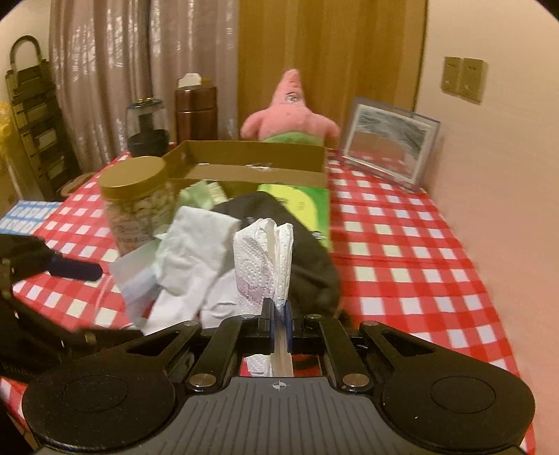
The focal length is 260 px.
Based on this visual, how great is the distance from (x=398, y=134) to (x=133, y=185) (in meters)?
0.530

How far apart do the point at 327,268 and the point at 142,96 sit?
1.722 meters

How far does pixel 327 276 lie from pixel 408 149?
0.431m

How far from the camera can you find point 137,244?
29.2 cm

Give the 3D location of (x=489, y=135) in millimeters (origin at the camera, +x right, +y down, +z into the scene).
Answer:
(355, -180, 304)

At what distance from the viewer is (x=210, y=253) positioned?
0.239 metres

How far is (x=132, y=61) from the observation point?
116.0 centimetres

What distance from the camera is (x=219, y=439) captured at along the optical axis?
3.8 centimetres

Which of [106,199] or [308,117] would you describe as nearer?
[106,199]

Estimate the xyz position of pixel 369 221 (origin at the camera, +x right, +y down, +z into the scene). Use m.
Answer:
(0.157, -0.036, 0.434)

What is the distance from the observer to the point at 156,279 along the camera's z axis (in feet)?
0.898

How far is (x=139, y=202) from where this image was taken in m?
0.268

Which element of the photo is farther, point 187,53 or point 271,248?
point 187,53

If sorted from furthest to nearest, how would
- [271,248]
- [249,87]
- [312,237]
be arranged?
[249,87] → [312,237] → [271,248]

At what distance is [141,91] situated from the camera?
1302mm

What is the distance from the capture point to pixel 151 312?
26.7cm

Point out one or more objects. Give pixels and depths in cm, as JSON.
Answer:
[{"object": "dark black garment", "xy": [304, 258], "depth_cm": 24.5}, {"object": "gold lid", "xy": [133, 173], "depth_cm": 27.1}, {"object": "red checked tablecloth", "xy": [420, 263], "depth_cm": 35.5}, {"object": "pale green cloth", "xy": [197, 195], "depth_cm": 30.6}]

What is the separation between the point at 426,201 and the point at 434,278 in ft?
0.793
